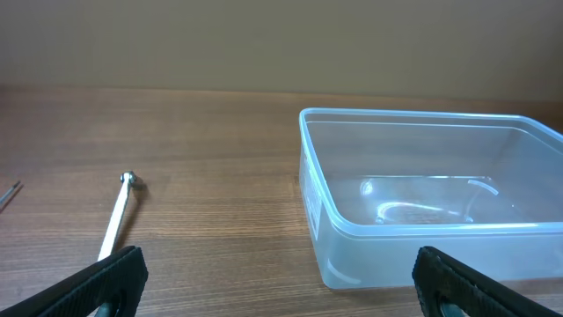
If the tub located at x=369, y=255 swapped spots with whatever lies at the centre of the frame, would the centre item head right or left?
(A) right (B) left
A

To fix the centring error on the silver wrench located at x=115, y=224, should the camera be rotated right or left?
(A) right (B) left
B

